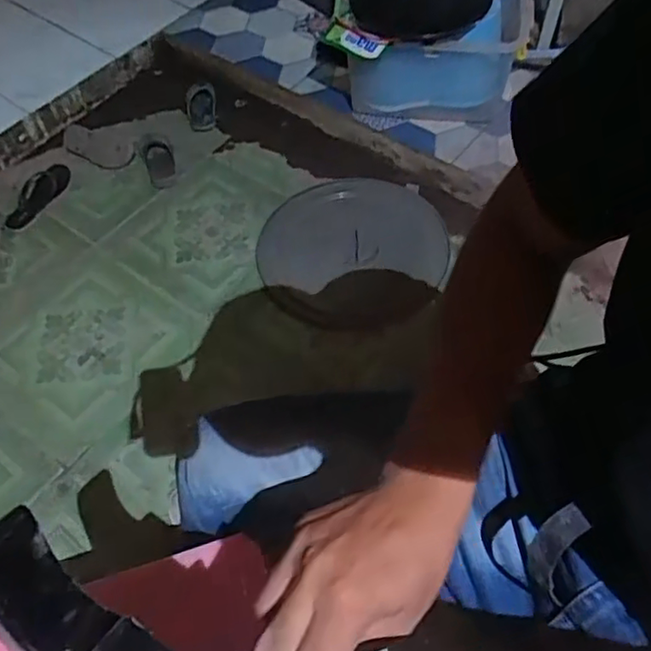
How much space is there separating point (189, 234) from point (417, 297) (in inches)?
21.84

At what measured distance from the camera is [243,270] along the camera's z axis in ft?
4.643

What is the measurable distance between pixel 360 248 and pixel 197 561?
0.881 metres

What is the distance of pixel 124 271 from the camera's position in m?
1.426

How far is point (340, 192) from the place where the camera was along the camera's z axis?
1.508 meters

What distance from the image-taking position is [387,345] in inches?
51.16

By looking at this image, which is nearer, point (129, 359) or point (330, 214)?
point (129, 359)

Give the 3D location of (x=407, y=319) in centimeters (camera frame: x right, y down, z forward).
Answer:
(17.4, -1.2, 131.9)

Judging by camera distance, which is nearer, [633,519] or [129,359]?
[633,519]

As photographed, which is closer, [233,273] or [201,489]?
[201,489]

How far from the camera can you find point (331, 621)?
31.3 cm

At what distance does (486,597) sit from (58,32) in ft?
6.147

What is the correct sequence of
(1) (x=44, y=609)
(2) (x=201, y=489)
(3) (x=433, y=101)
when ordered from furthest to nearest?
1. (3) (x=433, y=101)
2. (2) (x=201, y=489)
3. (1) (x=44, y=609)

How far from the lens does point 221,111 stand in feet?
5.502

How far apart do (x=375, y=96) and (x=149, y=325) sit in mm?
718

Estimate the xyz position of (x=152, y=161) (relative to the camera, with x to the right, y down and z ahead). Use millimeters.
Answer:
(-438, -417, 1591)

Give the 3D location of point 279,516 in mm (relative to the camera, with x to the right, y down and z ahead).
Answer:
(-47, 193, 631)

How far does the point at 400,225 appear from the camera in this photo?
143.0 centimetres

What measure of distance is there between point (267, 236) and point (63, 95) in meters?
0.737

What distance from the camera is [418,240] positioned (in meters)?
1.402

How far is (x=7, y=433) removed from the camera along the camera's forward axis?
4.031 ft

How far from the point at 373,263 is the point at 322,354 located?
25.1 centimetres

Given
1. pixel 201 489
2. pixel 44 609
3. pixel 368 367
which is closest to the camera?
pixel 44 609
